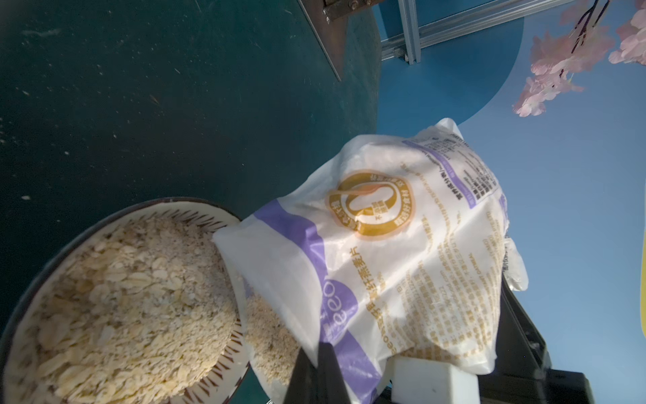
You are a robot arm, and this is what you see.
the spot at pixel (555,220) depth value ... 481 millimetres
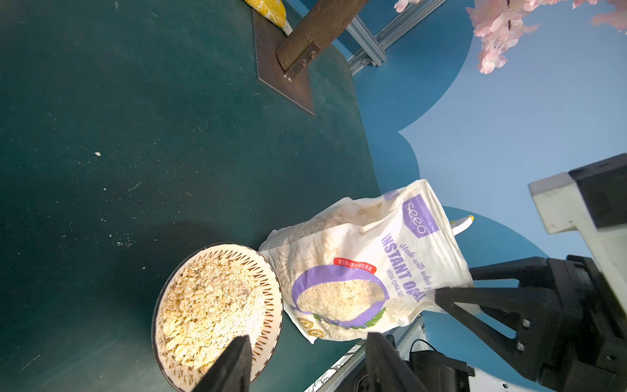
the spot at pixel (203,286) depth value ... 183 millimetres
